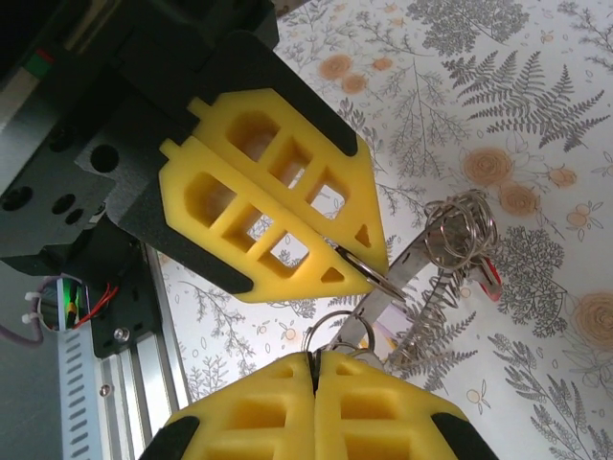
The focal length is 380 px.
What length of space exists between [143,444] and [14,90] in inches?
12.83

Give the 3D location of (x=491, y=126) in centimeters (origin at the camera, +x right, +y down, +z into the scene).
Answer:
(16.8, -9.5, 34.2)

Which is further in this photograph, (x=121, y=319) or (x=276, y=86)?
(x=121, y=319)

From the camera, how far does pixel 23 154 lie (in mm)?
76

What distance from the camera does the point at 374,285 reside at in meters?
0.10

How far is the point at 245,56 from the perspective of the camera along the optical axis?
0.267 ft

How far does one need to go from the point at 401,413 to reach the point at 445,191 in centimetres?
28.9

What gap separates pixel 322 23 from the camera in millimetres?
482

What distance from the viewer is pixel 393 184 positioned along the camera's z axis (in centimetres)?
34.7

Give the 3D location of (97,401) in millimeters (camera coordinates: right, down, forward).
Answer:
(-196, 159, 342)

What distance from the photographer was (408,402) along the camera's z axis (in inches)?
2.61

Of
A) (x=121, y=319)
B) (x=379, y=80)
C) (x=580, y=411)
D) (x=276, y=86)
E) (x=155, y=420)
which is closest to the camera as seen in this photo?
(x=276, y=86)

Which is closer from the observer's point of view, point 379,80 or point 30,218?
point 30,218

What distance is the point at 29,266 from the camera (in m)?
0.30

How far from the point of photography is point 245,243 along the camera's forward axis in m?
0.09

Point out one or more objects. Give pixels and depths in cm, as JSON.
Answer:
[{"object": "flat silvery strip", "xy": [397, 277], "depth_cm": 11.3}]

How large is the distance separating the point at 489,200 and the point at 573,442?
0.18 metres
